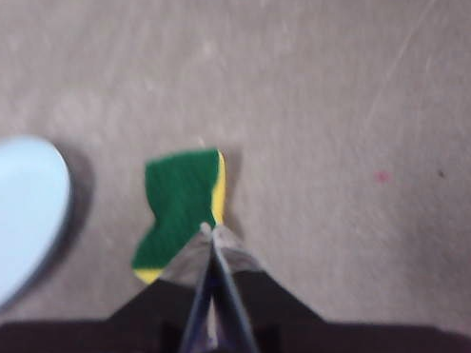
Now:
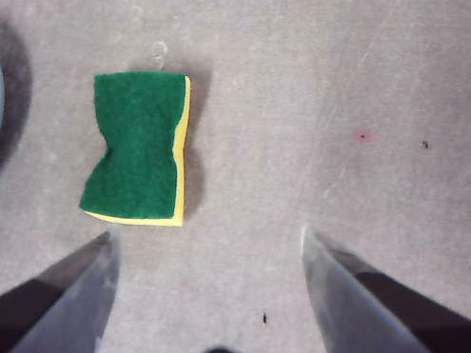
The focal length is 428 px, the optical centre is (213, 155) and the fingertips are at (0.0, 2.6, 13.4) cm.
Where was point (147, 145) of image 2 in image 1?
[188, 207]
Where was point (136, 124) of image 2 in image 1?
[179, 191]
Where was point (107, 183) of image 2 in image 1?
[156, 243]
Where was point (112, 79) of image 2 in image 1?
[159, 163]
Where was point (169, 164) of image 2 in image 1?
[209, 220]
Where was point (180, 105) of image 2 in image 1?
[215, 170]
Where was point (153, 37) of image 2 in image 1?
[193, 137]
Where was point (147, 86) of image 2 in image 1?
[186, 160]
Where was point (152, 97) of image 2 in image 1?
[191, 167]
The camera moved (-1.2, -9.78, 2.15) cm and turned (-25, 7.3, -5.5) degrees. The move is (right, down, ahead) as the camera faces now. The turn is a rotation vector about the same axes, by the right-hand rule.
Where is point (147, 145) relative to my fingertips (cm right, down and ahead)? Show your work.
In image 1: (188, 207)
Lens distortion: small
With the camera's turn undone = (188, 207) rotated by (25, -7.3, 5.5) degrees = (134, 9)
Shift in y = 9 - 145 = -136 px
Pixels from centre = 9 - 155 = -146 px
Depth = (focal length * move down - pixels from centre * move ahead) / shift = (428 * (-9.78) - (-146) * 2.15) / (-136) = (-4185.84 - (-313.9)) / (-136) = -3871.94 / (-136) = 28.5 cm
Right of the camera = (x - centre x) * depth / focal length = (147 - 213) * 28.5 / 428 = -4.4 cm
Down from the camera = (y - centre y) * depth / focal length = (145 - 155) * 28.5 / 428 = -0.7 cm
Offset = (right, down, depth) - fingertips = (-4.4, -0.7, 28.5) - (0.0, 2.6, 13.4) = (-4.4, -3.3, 15.1) cm
Would the fingertips close on that exact spot? no
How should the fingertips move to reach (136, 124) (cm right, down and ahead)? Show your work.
In image 1: (179, 191)
Lens distortion: small
With the camera's turn undone = (179, 191) rotated by (25, -7.3, 5.5) degrees = (124, -10)
Shift in y = -10 - 124 = -134 px
Pixels from centre = -10 - 155 = -165 px
Depth = (focal length * move down - pixels from centre * move ahead) / shift = (428 * (-9.78) - (-165) * 2.15) / (-134) = (-4185.84 - (-354.75)) / (-134) = -3831.09 / (-134) = 28.6 cm
Right of the camera = (x - centre x) * depth / focal length = (136 - 213) * 28.6 / 428 = -5.1 cm
Down from the camera = (y - centre y) * depth / focal length = (124 - 155) * 28.6 / 428 = -2.1 cm
Offset = (right, down, depth) - fingertips = (-5.1, -2.1, 28.6) - (0.0, 2.6, 13.4) = (-5.1, -4.7, 15.2) cm
Would the fingertips close on that exact spot? no
